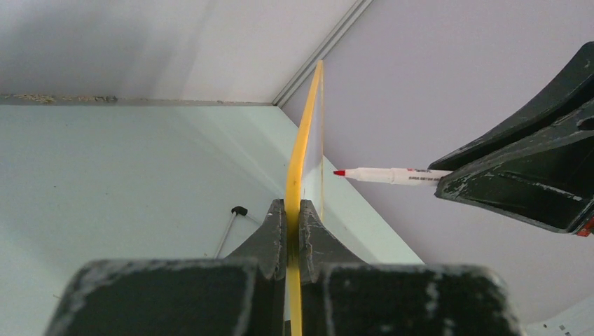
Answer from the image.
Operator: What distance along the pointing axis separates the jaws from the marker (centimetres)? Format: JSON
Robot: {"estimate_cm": 3}
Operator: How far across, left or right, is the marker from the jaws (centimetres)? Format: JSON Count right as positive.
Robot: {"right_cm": 7}
